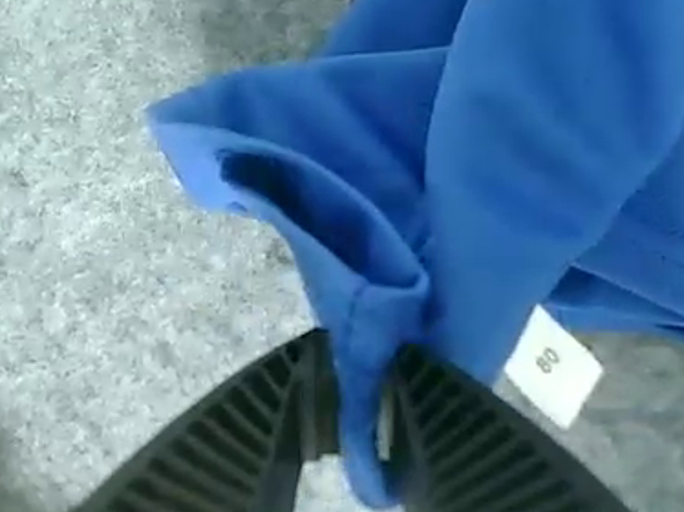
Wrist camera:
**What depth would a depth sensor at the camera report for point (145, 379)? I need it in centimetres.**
23.8

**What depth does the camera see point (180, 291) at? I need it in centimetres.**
22.8

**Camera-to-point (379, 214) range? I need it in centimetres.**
14.0

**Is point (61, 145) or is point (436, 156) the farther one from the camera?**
point (61, 145)

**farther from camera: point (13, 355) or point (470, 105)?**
point (13, 355)

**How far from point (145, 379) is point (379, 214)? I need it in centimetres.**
12.2

